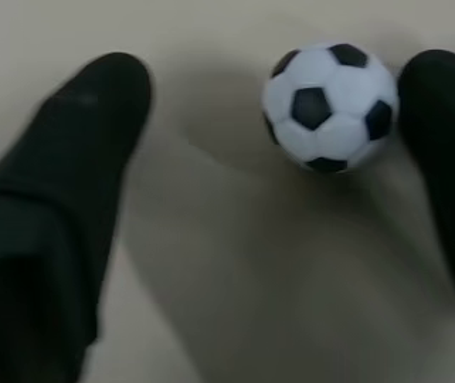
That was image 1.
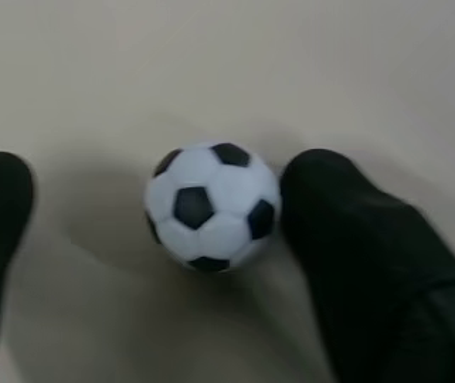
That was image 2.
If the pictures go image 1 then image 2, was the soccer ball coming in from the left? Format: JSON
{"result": "no"}
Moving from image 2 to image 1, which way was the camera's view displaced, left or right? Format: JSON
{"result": "left"}
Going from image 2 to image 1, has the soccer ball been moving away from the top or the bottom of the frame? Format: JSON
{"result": "the bottom"}
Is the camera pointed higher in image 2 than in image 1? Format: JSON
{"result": "yes"}
